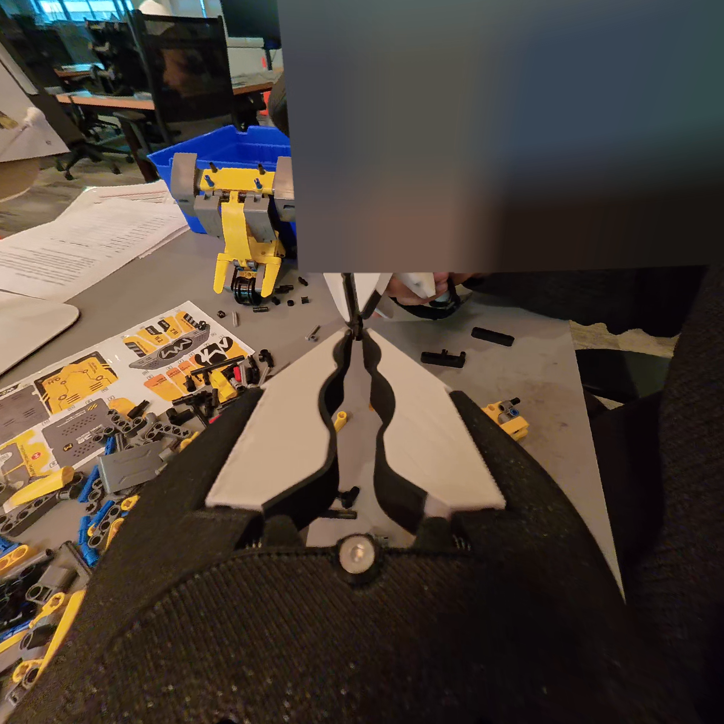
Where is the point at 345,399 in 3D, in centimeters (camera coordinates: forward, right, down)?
(25.5, -1.4, 3.2)

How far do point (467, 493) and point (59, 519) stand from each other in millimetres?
258

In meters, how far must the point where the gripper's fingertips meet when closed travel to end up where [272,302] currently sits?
0.23

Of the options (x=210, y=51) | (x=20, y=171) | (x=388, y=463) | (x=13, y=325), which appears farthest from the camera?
(x=210, y=51)

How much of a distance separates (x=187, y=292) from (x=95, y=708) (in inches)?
15.42

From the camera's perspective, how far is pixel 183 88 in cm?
154.6

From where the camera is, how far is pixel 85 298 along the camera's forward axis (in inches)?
13.94

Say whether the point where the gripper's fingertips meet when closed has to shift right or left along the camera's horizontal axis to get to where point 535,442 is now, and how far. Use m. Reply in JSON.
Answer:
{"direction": "right", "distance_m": 0.130}

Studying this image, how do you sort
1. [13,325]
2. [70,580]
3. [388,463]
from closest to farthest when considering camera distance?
1. [388,463]
2. [70,580]
3. [13,325]

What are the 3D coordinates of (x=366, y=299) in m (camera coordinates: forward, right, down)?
(0.156, 0.002, -0.032)

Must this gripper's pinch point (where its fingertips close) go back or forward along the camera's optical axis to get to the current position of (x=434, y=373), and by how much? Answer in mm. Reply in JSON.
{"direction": "forward", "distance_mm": 122}

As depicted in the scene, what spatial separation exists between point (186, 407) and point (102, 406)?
0.229 feet

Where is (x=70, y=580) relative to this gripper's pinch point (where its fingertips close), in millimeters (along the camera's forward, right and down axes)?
(15, -161, 135)

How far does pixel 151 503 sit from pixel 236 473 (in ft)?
0.06

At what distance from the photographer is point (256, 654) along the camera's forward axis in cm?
4.1

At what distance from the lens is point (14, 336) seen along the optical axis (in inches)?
11.89

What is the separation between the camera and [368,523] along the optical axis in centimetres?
19.0

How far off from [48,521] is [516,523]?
0.890ft

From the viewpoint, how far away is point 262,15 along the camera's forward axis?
14.000 ft

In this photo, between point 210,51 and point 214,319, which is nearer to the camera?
point 214,319

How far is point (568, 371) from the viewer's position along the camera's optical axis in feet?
0.90

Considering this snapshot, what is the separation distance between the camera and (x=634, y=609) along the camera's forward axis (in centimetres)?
16.4

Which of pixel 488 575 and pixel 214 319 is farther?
pixel 214 319

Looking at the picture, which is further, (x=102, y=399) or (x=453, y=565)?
(x=102, y=399)

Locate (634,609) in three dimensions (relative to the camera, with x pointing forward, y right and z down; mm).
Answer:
(164, 147, 134)

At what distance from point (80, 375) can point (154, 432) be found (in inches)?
4.60

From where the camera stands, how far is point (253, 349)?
0.968 feet
